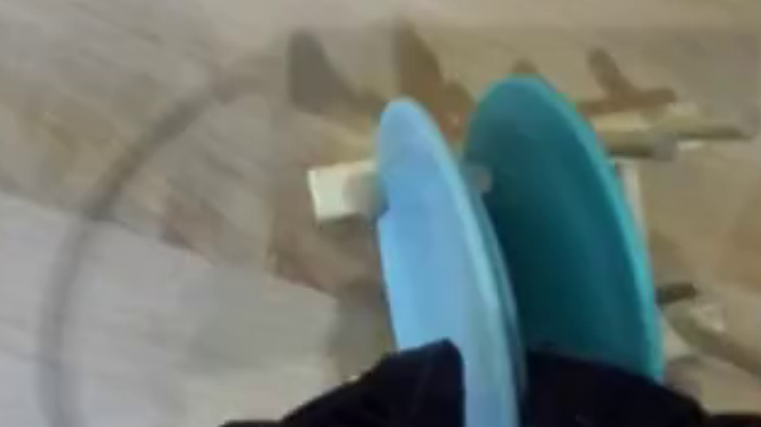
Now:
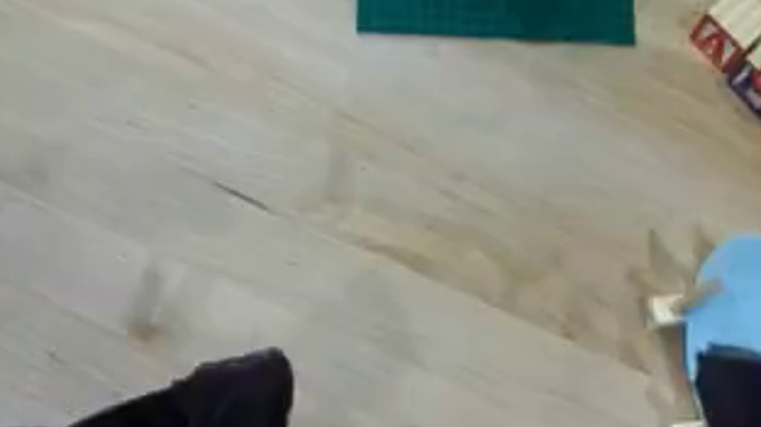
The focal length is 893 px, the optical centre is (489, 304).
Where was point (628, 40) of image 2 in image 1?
out of view
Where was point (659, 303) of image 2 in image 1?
[323, 182]
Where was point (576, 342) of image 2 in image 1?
[191, 249]
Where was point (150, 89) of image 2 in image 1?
out of view
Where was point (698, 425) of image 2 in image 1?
hidden
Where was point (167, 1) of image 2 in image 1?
out of view
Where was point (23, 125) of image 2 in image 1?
out of view
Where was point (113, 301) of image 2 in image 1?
out of view
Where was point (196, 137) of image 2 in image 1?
out of view
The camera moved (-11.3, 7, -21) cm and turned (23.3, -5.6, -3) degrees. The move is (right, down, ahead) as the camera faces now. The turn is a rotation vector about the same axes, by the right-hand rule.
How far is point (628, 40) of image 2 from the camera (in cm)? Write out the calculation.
Same point in image 1: out of view, so can't triangulate
Estimated depth ≈ 51.6 cm
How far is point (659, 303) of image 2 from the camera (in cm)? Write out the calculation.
Same point in image 1: (323, 182)
Lens distortion: small
With the camera's turn undone = (323, 182) rotated by (-23.3, 5.6, 3) degrees = (407, 545)
Disparity in x = 407 - 659 = -252 px
Pixels from centre = 407 - 489 = -82 px
Depth = (focal length × move right - pixels from centre × move ahead) / disparity = (893 × (-11.3) - (-82) × (-21)) / (-252) = (-10090.9 - 1722) / (-252) = -11812.9 / (-252) = 46.9 cm
